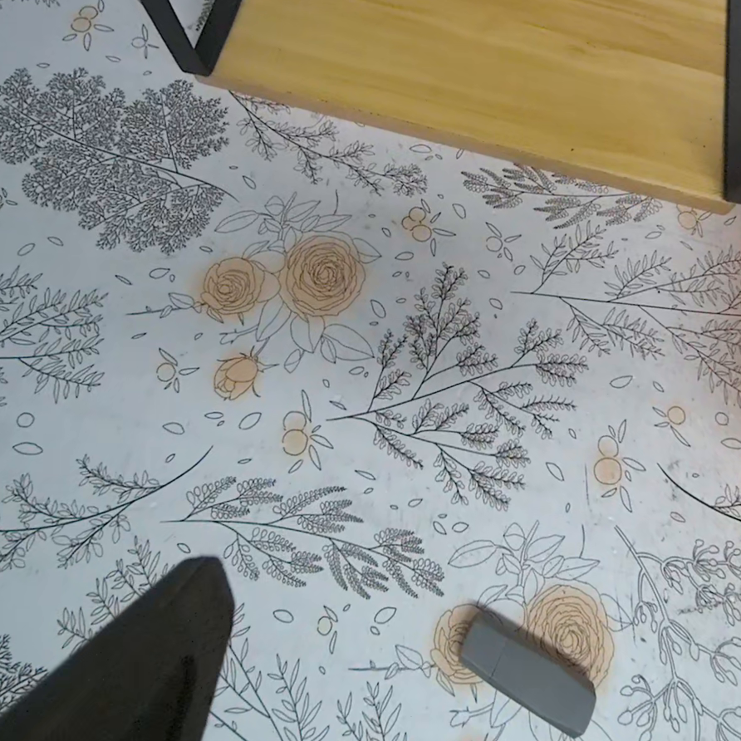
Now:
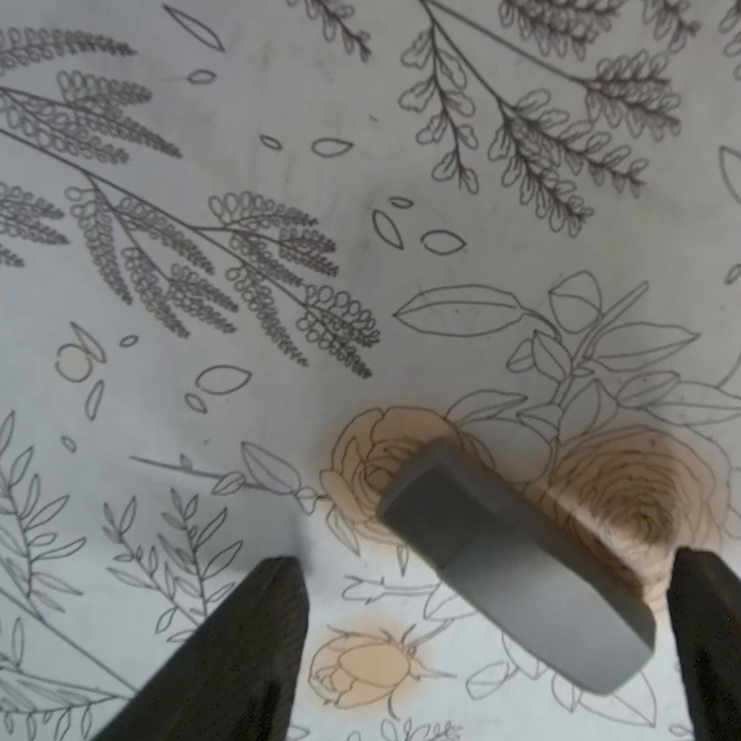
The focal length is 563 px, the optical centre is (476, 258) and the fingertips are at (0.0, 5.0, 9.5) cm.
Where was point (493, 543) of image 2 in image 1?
[512, 657]
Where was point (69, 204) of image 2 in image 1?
[323, 553]
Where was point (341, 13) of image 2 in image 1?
[411, 456]
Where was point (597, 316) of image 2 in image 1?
[524, 540]
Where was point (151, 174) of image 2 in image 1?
[353, 531]
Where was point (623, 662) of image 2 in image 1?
[586, 715]
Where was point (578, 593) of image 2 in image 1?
[552, 672]
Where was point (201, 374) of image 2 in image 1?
[376, 614]
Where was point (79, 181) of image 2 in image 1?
[326, 542]
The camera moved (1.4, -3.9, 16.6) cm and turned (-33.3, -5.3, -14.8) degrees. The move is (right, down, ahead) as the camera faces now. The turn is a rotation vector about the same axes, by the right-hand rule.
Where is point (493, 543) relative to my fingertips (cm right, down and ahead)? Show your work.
Match in image 1: (512, 657)
Lens distortion: small, but non-square pixels can throw off triangulation
Depth ≈ 9.2 cm
Right of the camera ≈ 0.3 cm
Down from the camera ≈ 4.4 cm
From the fingertips = (right, down, depth) - fingertips = (0.3, 4.4, 9.2) - (0.0, 5.0, 9.5) = (0.3, -0.6, -0.3) cm
Between the fingers? yes
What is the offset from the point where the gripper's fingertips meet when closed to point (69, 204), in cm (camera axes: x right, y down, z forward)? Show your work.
Match in image 1: (323, 553)
Lens distortion: small
With the camera's turn undone = (323, 553) rotated by (33.3, 5.3, 14.8) degrees = (368, 167)
Parallax in x = 368 - 69 = 299 px
Pixels from centre = 368 - 476 = -108 px
Depth = (focal length * move right - pixels from centre * move ahead) / parallax = (563 * 1.4 - (-108) * 16.6) / 299 = (788.2 - (-1792.8)) / 299 = 2581 / 299 = 8.6 cm
Right of the camera = (x - centre x) * depth / focal length = (69 - 476) * 8.6 / 563 = -6.2 cm
Down from the camera = (y - centre y) * depth / focal length = (204 - 258) * 8.6 / 563 = -0.8 cm
From the fingertips = (right, down, depth) - fingertips = (-6.2, -0.8, 8.6) - (0.0, 5.0, 9.5) = (-6.2, -5.8, -0.9) cm
Between the fingers? no
